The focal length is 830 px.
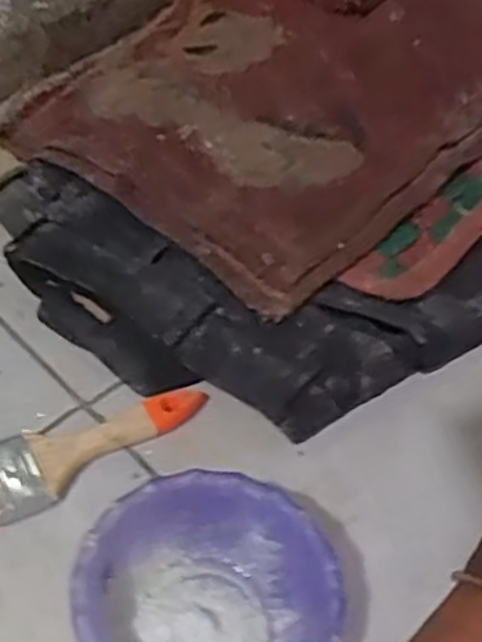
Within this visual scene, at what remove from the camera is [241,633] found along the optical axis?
0.422 metres

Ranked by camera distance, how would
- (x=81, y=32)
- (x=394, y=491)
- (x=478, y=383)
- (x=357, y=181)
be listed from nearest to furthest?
(x=394, y=491)
(x=478, y=383)
(x=357, y=181)
(x=81, y=32)

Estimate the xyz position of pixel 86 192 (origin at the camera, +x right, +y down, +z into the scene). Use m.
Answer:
(-0.106, -0.085, 0.583)

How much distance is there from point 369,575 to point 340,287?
192 millimetres

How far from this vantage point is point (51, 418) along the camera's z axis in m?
0.500

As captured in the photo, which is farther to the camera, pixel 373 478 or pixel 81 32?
pixel 81 32

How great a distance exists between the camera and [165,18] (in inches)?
29.31

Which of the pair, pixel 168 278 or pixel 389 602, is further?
pixel 168 278

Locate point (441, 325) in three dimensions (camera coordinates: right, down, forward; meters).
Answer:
(0.127, 0.005, 0.546)

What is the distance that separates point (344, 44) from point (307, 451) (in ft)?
1.198

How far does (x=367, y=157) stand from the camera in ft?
2.074

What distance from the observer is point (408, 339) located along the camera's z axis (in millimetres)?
520

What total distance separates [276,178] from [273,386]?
173 mm

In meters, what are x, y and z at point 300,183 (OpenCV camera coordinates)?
(0.040, -0.091, 0.604)

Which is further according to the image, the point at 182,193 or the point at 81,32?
the point at 81,32

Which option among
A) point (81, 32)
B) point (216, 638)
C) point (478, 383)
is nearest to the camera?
point (216, 638)

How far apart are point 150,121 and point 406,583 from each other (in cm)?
36.4

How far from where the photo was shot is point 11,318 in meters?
0.551

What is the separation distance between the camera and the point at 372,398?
53.1cm

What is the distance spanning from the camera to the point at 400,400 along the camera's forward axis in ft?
1.751

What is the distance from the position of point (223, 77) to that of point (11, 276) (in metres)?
0.229

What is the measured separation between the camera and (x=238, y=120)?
0.635 m

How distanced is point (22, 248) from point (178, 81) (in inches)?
7.85
